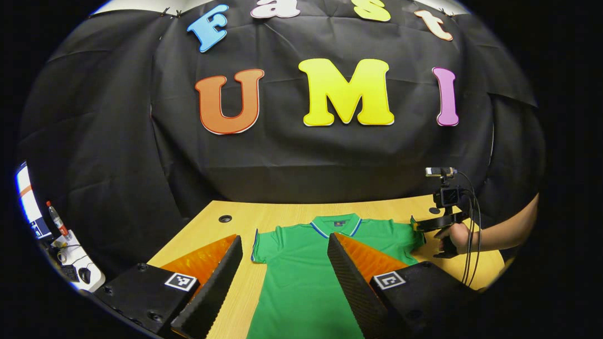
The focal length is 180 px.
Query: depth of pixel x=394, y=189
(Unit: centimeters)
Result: 68.2 centimeters.
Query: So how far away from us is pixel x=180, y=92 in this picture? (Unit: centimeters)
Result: 59.6 centimeters.
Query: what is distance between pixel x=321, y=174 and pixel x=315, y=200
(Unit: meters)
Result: 0.134 meters.
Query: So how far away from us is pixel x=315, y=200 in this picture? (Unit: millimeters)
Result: 730 millimeters.
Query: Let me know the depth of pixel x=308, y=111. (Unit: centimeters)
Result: 61.5 centimeters.
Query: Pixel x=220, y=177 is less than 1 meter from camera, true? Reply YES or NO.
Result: YES.
